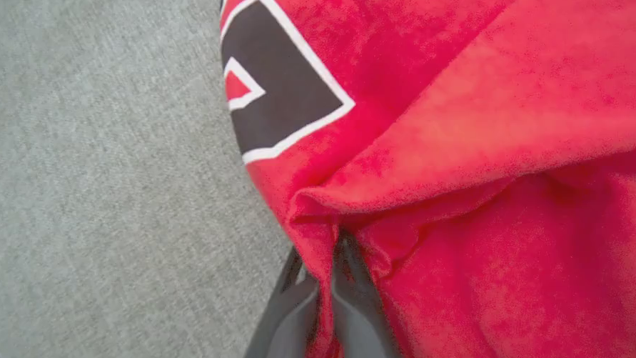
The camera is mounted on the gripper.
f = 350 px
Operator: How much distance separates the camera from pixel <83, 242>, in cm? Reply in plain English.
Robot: Close to 12.2 cm.
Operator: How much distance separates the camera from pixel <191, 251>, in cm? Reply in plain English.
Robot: Close to 11.1 cm.
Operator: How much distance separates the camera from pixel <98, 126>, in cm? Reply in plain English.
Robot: Close to 13.4 cm.
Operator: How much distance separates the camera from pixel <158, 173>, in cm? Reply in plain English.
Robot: Close to 12.2 cm.
